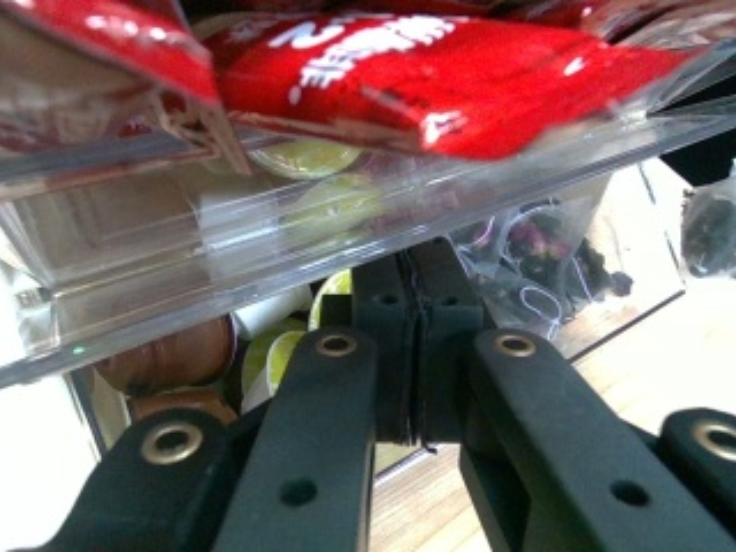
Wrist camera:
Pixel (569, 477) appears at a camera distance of 53 mm.
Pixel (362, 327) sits 85 mm from the camera.
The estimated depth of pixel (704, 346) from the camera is 331 mm.
